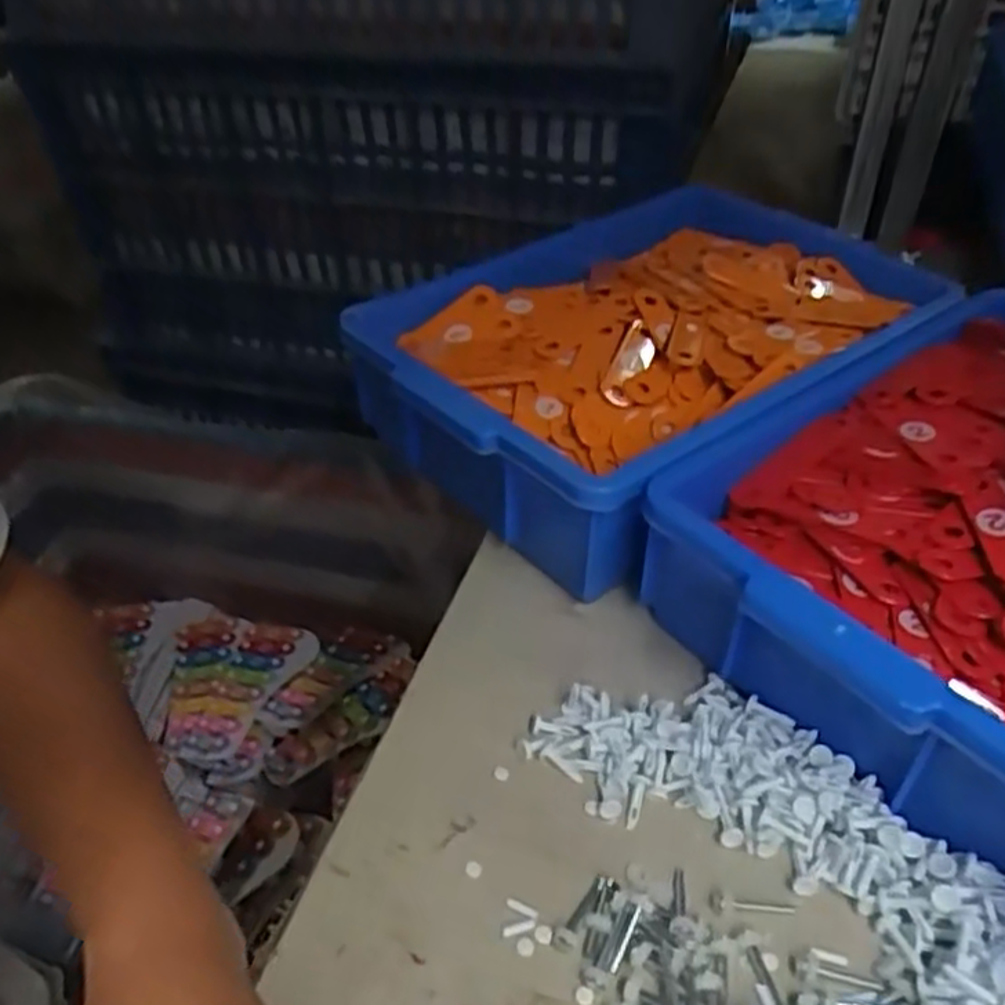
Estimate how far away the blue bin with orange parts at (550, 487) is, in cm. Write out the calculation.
Opposite edges: (507, 544), (869, 243)
Physical span: about 32.3 cm
Span in the image = sqrt((869 - 507)^2 + (544 - 243)^2) = 471 px
Focal length: about 860 px
Depth = focal length * physical span / span in the image = 860 * 32.3 / 471 = 59.0 cm
